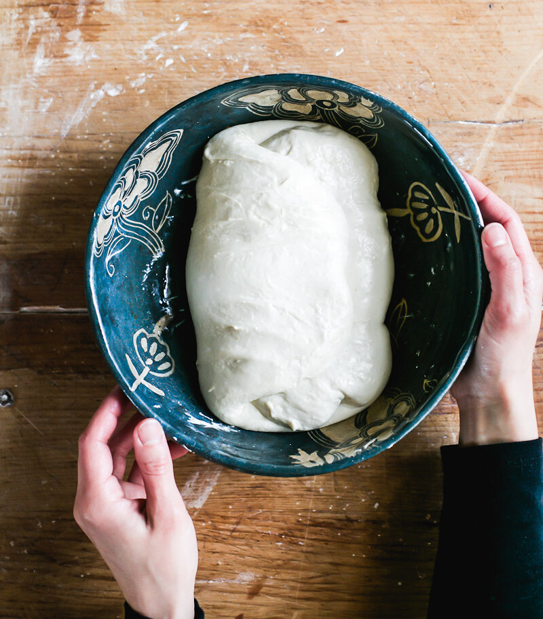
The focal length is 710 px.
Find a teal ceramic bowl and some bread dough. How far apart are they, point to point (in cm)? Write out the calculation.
Teal ceramic bowl: at (162, 245), depth ≈ 48.6 cm
Bread dough: at (289, 275), depth ≈ 45.2 cm
Offset across the image ≈ 8.9 cm
Depth offset = 48.6 - 45.2 = 3.4 cm
Total distance = √(offset across the image² + depth offset²) = √(8.9² + 3.4²) = 9.5 cm
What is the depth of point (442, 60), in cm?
50.4
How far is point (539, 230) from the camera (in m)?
0.508
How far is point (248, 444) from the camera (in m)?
0.463
